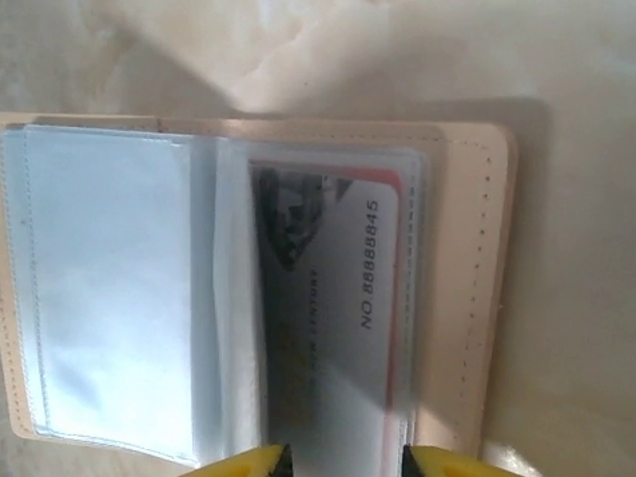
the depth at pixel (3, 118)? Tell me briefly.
Somewhere near 156 mm.
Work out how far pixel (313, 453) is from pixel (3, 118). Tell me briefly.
About 128 mm, straight-line.
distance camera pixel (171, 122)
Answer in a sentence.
Pixel (171, 122) sits about 162 mm away.
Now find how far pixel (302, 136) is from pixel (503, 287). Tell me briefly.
About 53 mm apart.
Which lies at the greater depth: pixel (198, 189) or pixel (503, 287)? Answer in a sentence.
Pixel (198, 189) lies farther out.
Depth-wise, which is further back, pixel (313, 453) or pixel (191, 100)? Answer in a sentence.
Pixel (191, 100) is the more distant one.
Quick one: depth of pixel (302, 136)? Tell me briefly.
Looks like 115 mm.
